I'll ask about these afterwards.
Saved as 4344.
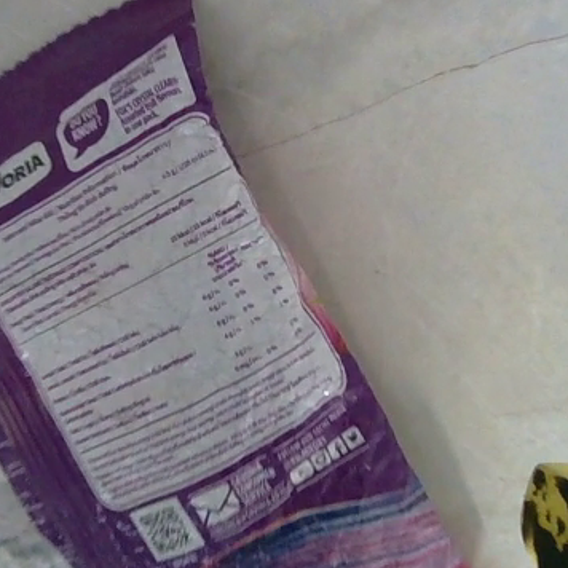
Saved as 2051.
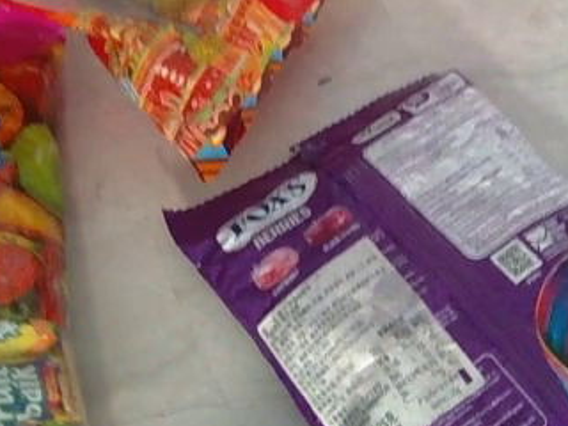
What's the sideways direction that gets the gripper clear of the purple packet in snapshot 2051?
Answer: Left
